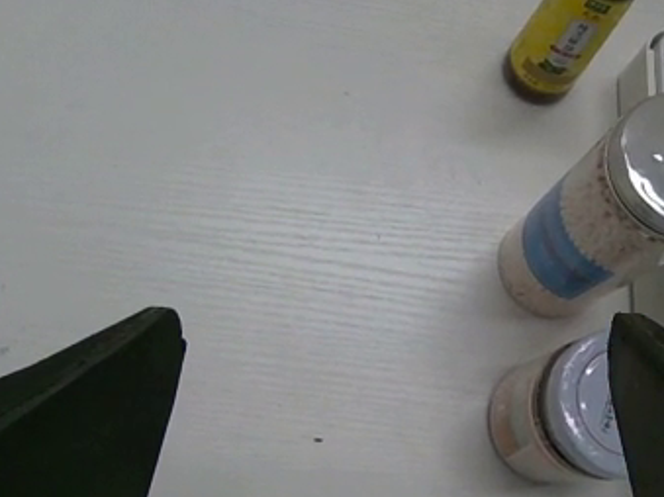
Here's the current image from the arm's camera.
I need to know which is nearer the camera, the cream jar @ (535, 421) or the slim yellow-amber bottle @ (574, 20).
the cream jar
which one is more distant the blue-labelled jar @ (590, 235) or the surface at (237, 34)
the surface at (237, 34)
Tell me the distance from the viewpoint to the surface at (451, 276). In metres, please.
roughly 0.411 metres
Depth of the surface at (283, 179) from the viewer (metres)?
roughly 0.417 metres
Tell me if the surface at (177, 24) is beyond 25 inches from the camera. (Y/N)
N
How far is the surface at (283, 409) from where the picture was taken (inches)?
roughly 15.0 inches
